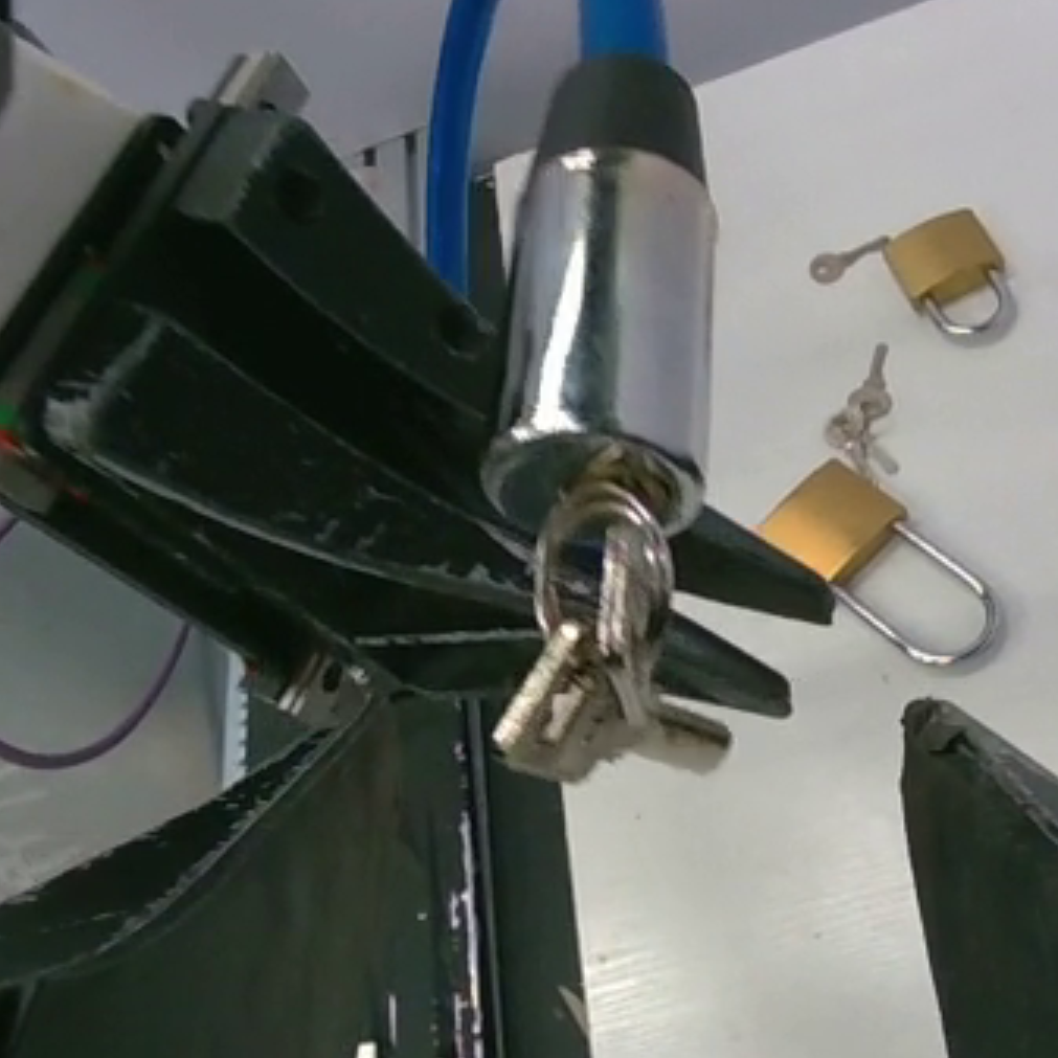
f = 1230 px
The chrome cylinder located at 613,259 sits 13.2 cm from the camera.
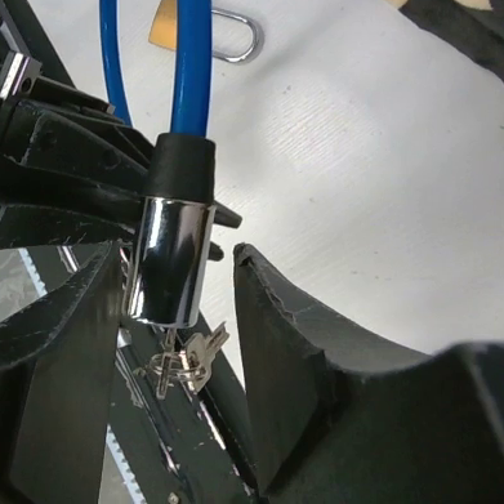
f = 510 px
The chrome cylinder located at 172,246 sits 15.2 cm from the camera.
